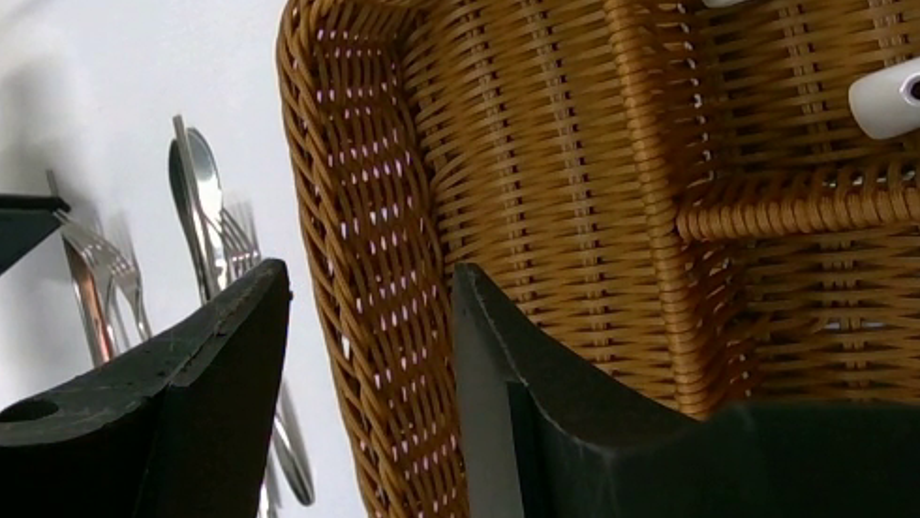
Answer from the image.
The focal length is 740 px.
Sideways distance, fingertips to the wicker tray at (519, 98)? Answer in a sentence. Compared with the fingertips, the wicker tray sits off to the side by 50 millimetres to the right.
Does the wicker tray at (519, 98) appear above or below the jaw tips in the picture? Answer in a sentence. The wicker tray at (519, 98) appears above the jaw tips in the picture.
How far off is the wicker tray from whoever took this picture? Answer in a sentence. The wicker tray lies at roughly 267 millimetres from the camera.
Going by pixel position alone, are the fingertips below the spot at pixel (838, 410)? No.
